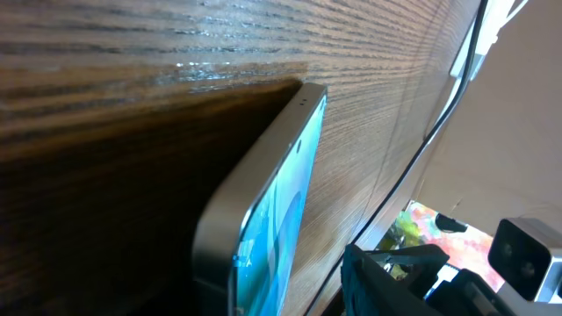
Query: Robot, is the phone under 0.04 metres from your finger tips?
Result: No.
